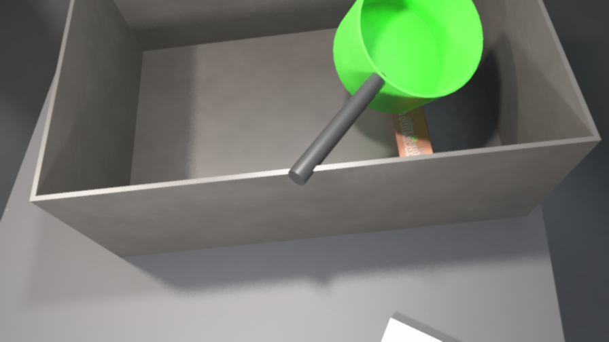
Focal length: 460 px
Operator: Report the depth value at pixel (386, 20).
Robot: Roughly 657 mm.
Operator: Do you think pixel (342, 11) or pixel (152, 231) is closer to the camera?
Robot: Pixel (152, 231).
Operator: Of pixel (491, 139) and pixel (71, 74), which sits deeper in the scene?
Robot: Pixel (491, 139).
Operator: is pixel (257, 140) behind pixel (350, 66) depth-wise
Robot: Yes.
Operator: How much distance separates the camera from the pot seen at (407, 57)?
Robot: Roughly 660 mm.
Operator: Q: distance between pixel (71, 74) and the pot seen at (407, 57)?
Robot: Roughly 454 mm.
